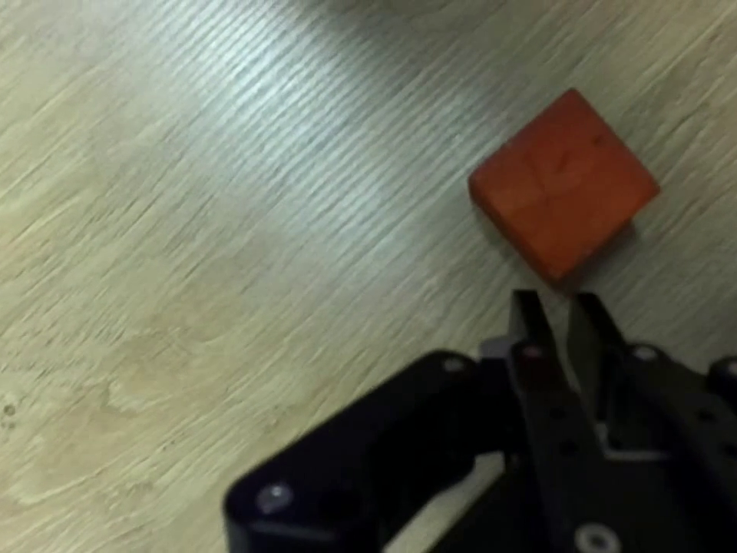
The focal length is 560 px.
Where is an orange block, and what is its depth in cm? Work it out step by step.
Pixel: (563, 185)
Edges: (506, 236), (619, 138)
Apparent size = sqrt((619 - 506)^2 + (236 - 138)^2) = 150 px
True size ≈ 4.1 cm
Depth = focal length * true size / apparent size = 560 * 4.1 / 150 = 15.3 cm
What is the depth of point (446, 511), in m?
0.20
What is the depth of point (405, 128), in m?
0.20
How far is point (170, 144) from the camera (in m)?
0.20
